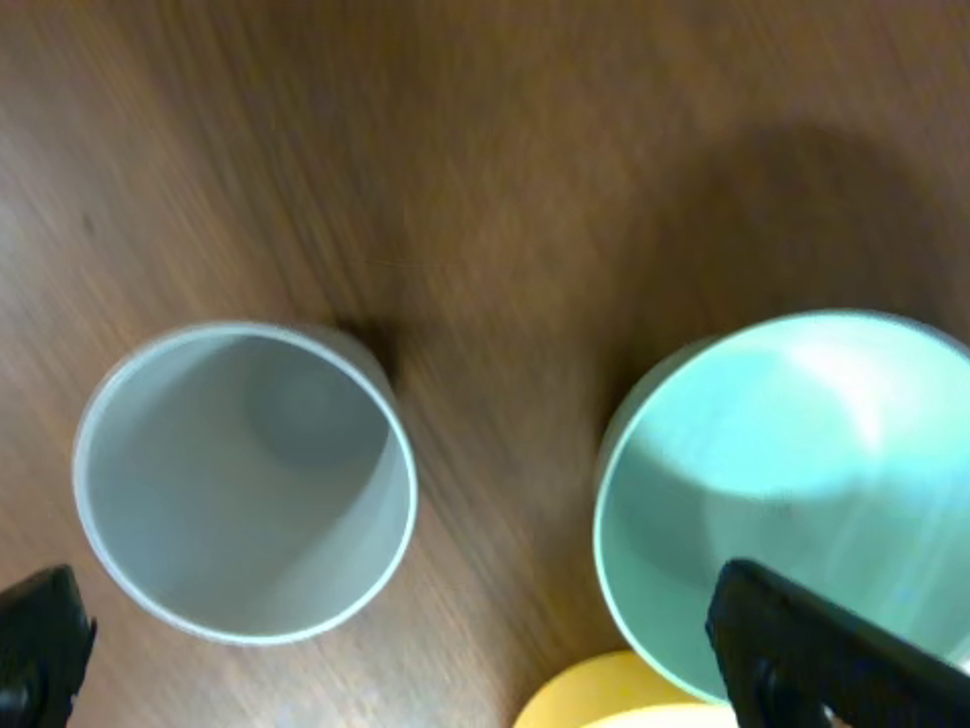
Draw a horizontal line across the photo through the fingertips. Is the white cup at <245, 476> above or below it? above
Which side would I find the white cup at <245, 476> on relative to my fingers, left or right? left
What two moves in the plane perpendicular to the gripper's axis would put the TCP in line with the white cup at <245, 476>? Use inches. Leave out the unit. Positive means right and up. -2.1, -2.3
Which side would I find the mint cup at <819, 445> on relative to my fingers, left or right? right
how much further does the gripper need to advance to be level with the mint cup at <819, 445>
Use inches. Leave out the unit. 4.7
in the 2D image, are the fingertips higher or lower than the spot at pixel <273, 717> higher
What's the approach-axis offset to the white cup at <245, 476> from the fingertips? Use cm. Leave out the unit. 11.0
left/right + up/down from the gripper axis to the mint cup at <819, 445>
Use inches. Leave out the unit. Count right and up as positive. 5.6, -2.0
